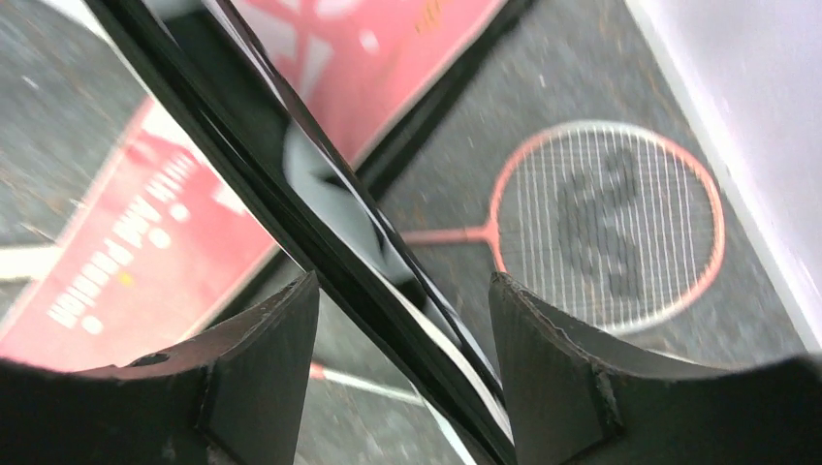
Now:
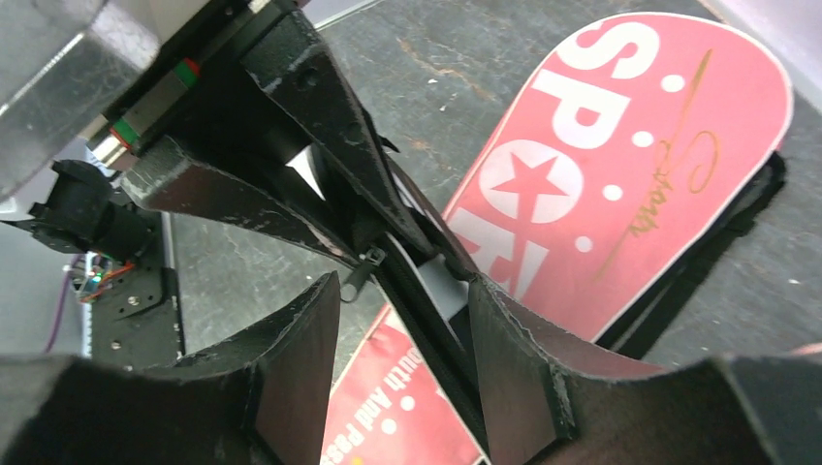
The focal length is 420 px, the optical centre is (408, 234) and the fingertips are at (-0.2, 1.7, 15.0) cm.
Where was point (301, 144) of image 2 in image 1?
out of view
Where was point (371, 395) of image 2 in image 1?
[131, 206]
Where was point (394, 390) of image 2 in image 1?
[160, 200]
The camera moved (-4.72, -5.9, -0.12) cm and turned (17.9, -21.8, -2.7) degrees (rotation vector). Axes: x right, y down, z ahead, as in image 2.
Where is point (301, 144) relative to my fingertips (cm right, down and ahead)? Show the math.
In image 1: out of view, so can't triangulate
Depth by eye ≈ 18.8 cm
Right of the camera = (x - centre x) * depth / focal length = (301 - 408) * 18.8 / 420 = -4.8 cm
Down from the camera = (y - centre y) * depth / focal length = (144 - 234) * 18.8 / 420 = -4.0 cm
Offset = (right, down, depth) - fingertips = (-4.8, -4.0, 18.8) - (-0.2, 1.7, 15.0) = (-4.6, -5.7, 3.8) cm
Between the fingers? no
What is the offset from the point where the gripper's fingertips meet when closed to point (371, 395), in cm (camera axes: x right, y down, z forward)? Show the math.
In image 1: (131, 206)
Lens distortion: small
Corrected for the turn = (131, 206) rotated by (-17.9, 21.8, 2.7) degrees = (317, 327)
Shift in y = 327 - 395 = -68 px
Pixels from centre = 327 - 234 = 93 px
Depth = (focal length * move down - pixels from centre * move ahead) / shift = (420 * (-5.9) - 93 * (-0.12)) / (-68) = (-2478 - (-11.16)) / (-68) = -2466.84 / (-68) = 36.3 cm
Right of the camera = (x - centre x) * depth / focal length = (371 - 408) * 36.3 / 420 = -3.2 cm
Down from the camera = (y - centre y) * depth / focal length = (395 - 234) * 36.3 / 420 = 13.9 cm
Offset = (right, down, depth) - fingertips = (-3.2, 13.9, 36.3) - (-0.2, 1.7, 15.0) = (-3.0, 12.2, 21.3) cm
Between the fingers? no
